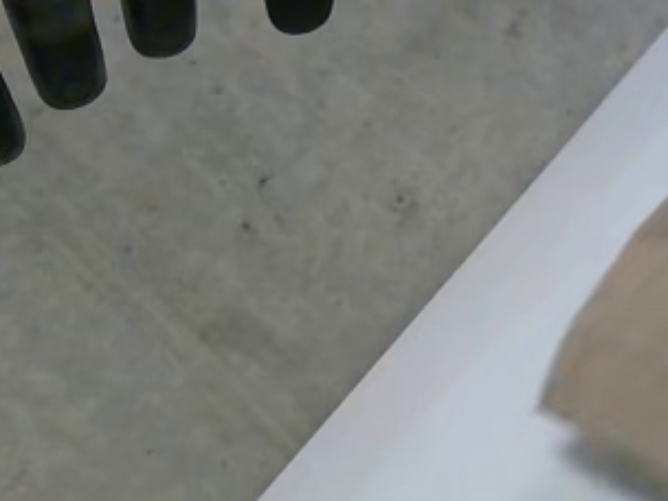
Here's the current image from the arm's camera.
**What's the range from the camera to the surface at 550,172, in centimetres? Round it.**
about 76 centimetres

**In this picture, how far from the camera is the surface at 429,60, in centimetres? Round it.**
about 77 centimetres

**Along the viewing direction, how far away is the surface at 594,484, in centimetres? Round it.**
about 32 centimetres

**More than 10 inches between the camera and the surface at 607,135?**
yes

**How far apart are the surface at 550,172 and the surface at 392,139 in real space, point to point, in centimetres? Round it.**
about 14 centimetres

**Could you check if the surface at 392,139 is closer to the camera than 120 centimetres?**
yes

